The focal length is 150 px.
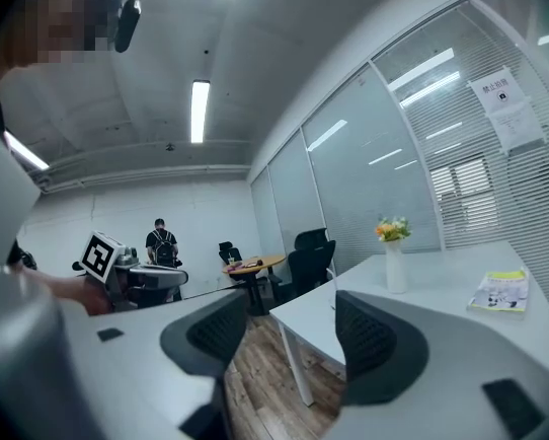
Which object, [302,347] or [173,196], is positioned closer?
[302,347]

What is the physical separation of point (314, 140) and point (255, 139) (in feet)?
6.349

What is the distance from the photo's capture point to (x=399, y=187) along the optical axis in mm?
910

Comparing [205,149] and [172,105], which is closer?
[172,105]

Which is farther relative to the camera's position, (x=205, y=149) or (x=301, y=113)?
(x=205, y=149)

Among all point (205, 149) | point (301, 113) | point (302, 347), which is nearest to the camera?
point (302, 347)

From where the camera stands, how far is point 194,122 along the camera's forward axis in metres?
1.895

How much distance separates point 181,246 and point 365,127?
3.766m

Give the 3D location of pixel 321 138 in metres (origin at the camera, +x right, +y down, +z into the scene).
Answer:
(0.517, -0.916, 1.528)

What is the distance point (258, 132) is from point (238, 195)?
5.174ft

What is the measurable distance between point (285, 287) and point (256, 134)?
9.873ft

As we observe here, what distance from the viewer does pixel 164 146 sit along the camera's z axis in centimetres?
306.3

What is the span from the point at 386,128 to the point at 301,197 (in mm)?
1301

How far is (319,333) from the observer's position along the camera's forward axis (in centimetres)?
45.1

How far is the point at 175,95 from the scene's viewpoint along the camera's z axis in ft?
6.800

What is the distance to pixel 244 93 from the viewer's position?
2.377 meters

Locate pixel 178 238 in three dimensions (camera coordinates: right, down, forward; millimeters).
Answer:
(-2127, 421, 3126)

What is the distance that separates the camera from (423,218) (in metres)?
0.779

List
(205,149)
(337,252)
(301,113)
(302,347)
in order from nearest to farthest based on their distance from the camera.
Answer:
1. (302,347)
2. (337,252)
3. (301,113)
4. (205,149)

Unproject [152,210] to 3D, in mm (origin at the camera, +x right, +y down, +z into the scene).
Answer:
(-2767, -199, 2996)

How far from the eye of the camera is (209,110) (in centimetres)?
260.6

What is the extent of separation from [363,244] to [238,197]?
3.131 m

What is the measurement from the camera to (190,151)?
10.934 feet
